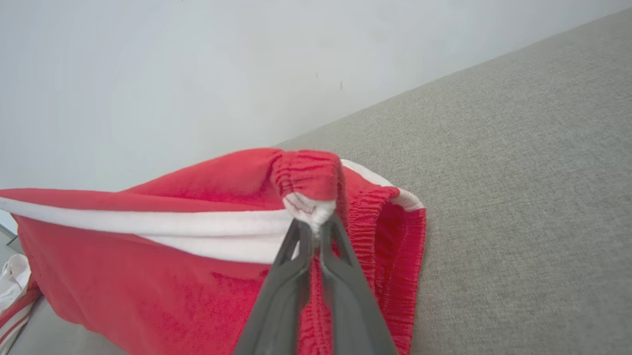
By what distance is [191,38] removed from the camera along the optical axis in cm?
58.5

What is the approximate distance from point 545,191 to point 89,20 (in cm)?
78.6

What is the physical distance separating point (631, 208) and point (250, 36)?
0.575 m

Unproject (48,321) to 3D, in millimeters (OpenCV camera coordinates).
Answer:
(-330, 176, 340)

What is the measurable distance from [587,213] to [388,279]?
0.107 meters

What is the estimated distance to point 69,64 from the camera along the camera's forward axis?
663 millimetres

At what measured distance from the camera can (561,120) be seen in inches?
7.82

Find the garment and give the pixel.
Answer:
(140,288)

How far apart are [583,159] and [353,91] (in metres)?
0.446

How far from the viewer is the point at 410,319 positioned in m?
0.139

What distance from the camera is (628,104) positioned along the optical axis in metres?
0.182

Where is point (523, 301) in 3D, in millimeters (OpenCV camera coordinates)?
(95, 56, 123)

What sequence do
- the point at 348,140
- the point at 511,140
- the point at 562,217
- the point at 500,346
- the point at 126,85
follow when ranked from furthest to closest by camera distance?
the point at 126,85 > the point at 348,140 > the point at 511,140 > the point at 562,217 > the point at 500,346

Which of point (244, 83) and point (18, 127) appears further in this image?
point (18, 127)

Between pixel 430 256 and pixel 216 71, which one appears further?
pixel 216 71

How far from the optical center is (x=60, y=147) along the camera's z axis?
31.39 inches

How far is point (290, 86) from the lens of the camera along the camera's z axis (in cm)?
59.4

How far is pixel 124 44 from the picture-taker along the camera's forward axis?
0.617m
